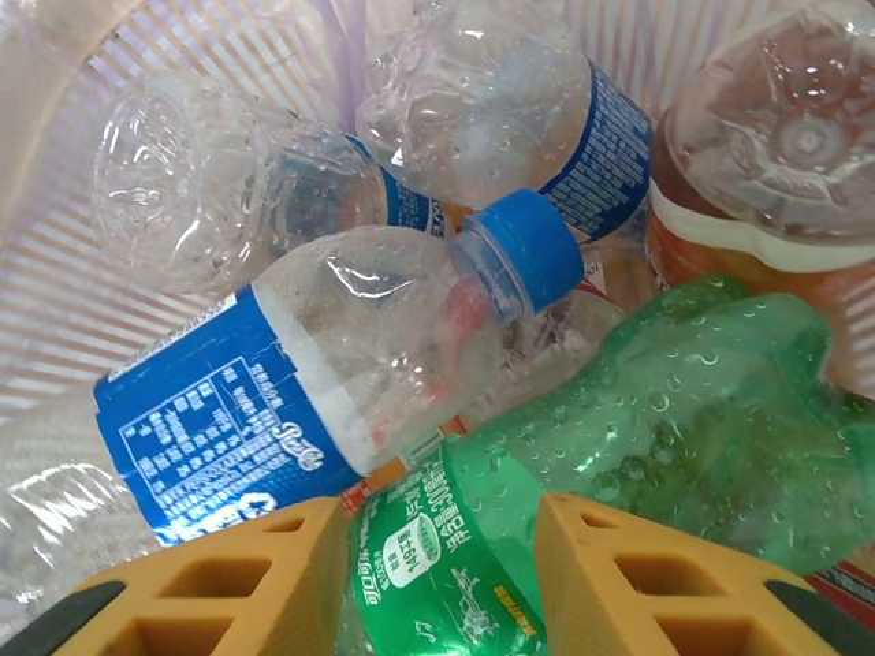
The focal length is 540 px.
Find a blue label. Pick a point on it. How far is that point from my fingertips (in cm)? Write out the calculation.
Where the fingertips would meet: at (442, 523), depth ~ 9.4 cm
Blue label: at (213, 431), depth ~ 10.8 cm
Ahead = object depth - fingertip depth = 10.8 - 9.4 = 1.4 cm
Right of the fingertips ~ -4.6 cm
Down from the fingertips ~ -1.3 cm
Straight-line distance = sqrt(ahead**2 + right**2 + down**2) = sqrt(1.4**2 + (-4.6)**2 + (-1.3)**2) = 5.0 cm
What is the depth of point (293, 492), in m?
0.11
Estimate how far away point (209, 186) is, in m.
0.15
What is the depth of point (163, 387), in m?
0.11
